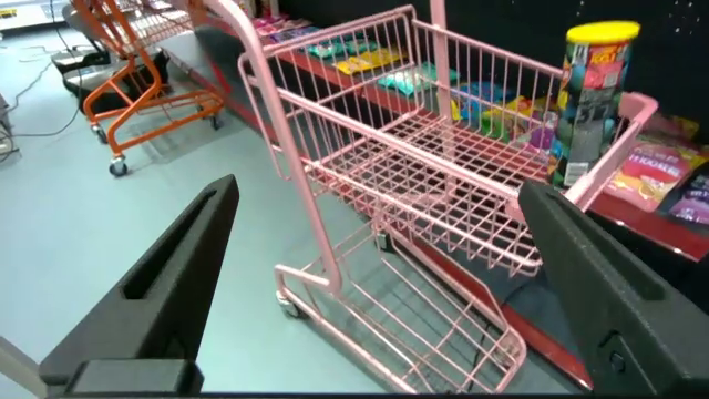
Estimate the true distance between pixel x=226, y=141 and pixel x=688, y=173. Use inches. Tell me briefly.
Answer: ~68.7 in
Given pixel x=226, y=141 and pixel x=648, y=218, return the one farther from the camera. Tell me briefly.
Answer: It's pixel x=226, y=141.
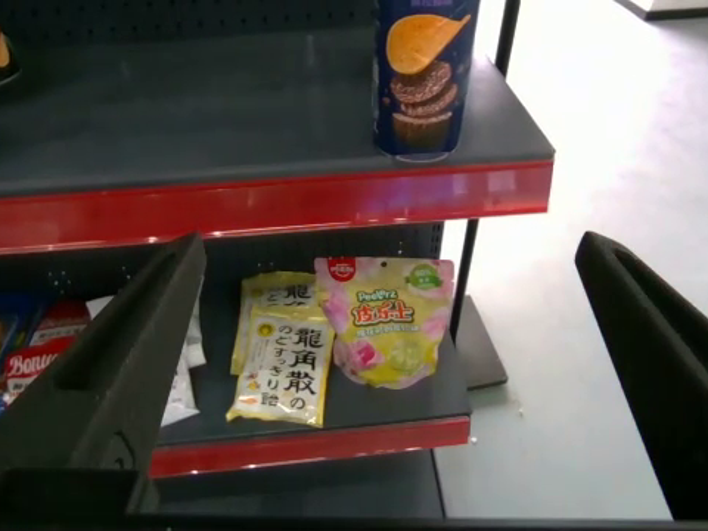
Estimate the true distance between pixel x=235, y=34 and pixel x=574, y=201. Use inches. Tell me briefly.
Answer: ~63.4 in
Given pixel x=472, y=326 and pixel x=140, y=198, return the one farther from the camera. Tell me briefly.
Answer: It's pixel x=472, y=326.
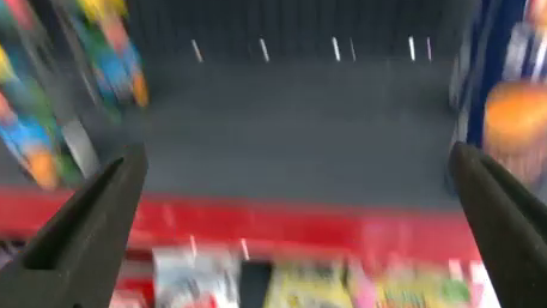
Estimate the true distance between pixel x=510, y=260 and pixel x=138, y=128. Use inches. Tell me briefly.
Answer: ~15.9 in
Given pixel x=138, y=128 and pixel x=213, y=64, return the one farther from the camera. Tell me briefly.
Answer: It's pixel x=213, y=64.
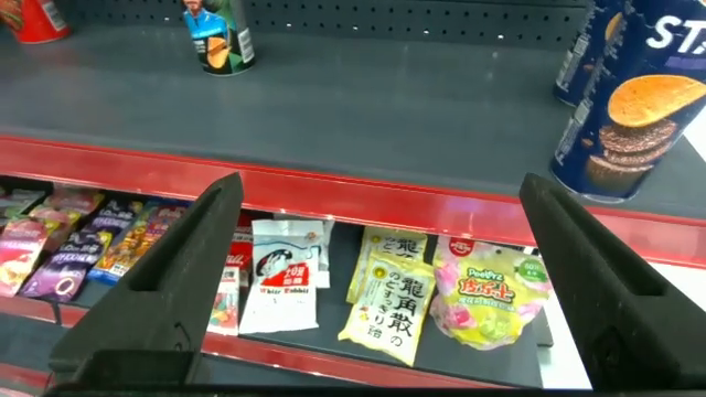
Estimate the true distance between pixel x=82, y=141 and pixel x=191, y=185. Use inches. Tell me briefly.
Answer: ~4.8 in
Given pixel x=449, y=310 and pixel x=82, y=141, return the one farther from the camera. Tell me briefly.
Answer: It's pixel x=449, y=310.
